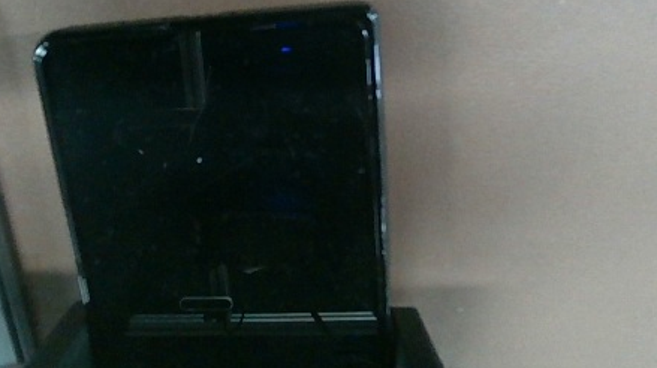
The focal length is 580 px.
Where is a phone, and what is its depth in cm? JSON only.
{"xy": [217, 139], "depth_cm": 12.5}
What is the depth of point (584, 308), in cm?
15.2
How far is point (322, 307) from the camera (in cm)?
13.6
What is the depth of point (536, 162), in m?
0.140
